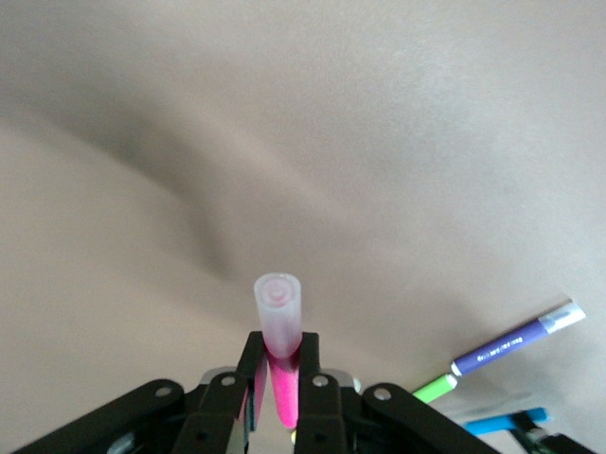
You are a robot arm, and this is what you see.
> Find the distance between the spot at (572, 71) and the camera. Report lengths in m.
about 0.206 m
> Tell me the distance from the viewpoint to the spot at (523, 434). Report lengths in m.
about 0.415 m
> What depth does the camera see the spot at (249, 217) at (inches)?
about 9.7 in
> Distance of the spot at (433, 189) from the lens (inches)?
about 9.7 in
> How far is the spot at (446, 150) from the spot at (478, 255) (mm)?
about 103 mm
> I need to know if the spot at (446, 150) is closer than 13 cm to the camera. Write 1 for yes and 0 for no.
0
